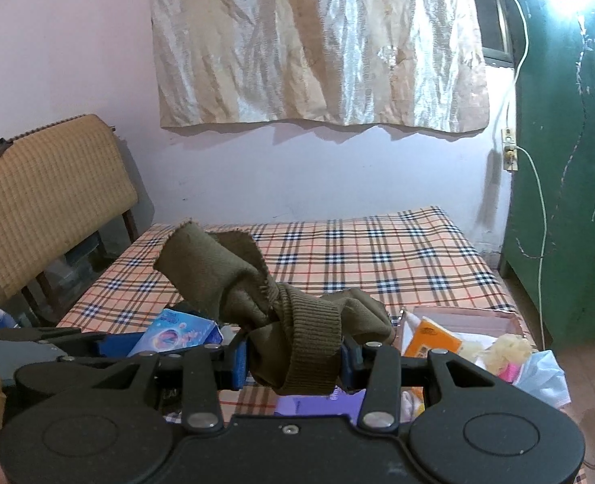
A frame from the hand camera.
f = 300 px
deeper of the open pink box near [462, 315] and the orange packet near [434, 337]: the open pink box
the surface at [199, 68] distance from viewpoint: 95.3 cm
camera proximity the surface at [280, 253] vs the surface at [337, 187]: the surface at [280, 253]
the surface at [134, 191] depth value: 111.7 cm
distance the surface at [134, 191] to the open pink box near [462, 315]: 122.0 cm
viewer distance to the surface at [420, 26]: 81.2 cm
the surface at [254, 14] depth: 88.3 cm
